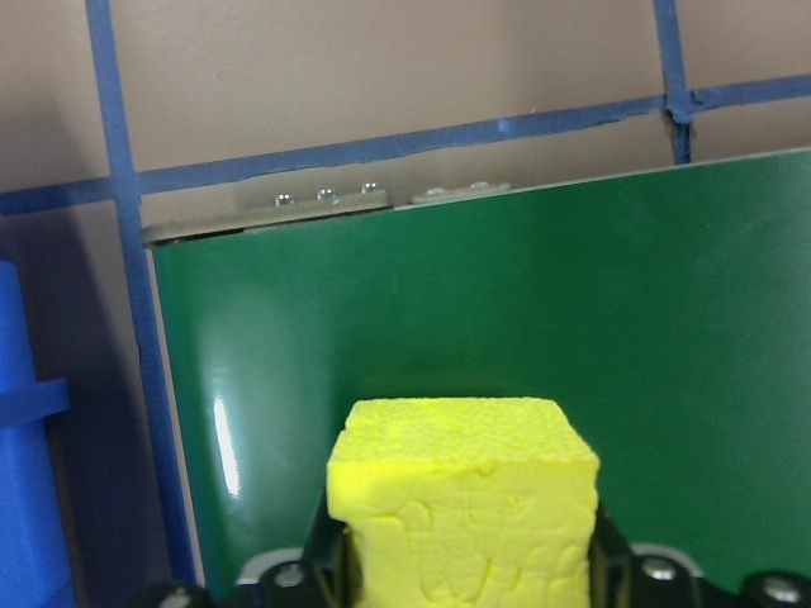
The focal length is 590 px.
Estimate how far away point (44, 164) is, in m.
0.25
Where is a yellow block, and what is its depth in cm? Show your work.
Location: (465, 497)
Edges: (328, 502), (596, 502)
Span in pixels = 596 − 328 = 268 px
Actual span ≈ 5.9 cm
Depth = focal length × actual span / span in pixels = 590 × 5.9 / 268 = 13.0 cm
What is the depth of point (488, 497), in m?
0.13
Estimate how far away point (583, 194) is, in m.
0.19
